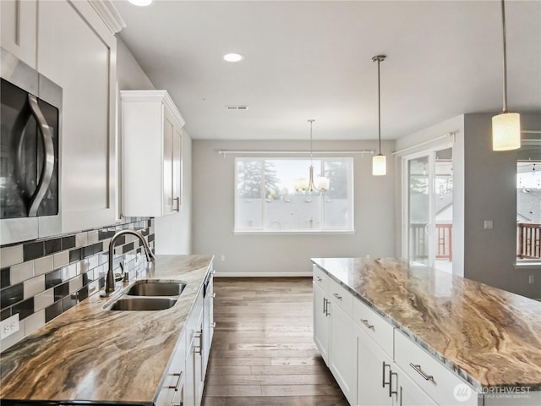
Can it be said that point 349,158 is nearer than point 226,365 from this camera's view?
No

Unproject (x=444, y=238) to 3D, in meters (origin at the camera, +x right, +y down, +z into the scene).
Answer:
(2.91, 0.60, 5.64)

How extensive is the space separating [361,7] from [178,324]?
211 centimetres

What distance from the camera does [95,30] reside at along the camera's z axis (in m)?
1.32

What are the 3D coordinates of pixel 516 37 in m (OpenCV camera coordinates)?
(1.85, -1.24, 2.54)

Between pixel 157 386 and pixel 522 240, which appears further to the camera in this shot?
pixel 522 240

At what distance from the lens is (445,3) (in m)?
2.10

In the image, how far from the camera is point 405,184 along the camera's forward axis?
21.2 ft

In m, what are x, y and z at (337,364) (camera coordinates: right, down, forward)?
(0.49, 1.19, 2.47)

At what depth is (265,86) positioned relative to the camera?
140 inches

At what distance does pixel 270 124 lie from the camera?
5.32m

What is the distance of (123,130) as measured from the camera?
2.46m

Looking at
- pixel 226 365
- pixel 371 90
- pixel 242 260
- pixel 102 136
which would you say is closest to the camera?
pixel 102 136

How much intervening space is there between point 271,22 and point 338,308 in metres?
2.05

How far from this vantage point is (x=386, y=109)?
4.47 metres

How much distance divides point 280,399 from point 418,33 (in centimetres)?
286

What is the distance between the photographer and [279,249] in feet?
21.6

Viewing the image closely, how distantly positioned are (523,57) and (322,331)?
2.92m

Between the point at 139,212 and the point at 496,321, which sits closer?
the point at 496,321

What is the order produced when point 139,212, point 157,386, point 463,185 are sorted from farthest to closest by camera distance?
1. point 463,185
2. point 139,212
3. point 157,386

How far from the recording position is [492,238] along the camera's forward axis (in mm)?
4828

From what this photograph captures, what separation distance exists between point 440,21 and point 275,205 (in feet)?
15.3

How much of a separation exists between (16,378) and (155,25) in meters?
2.18
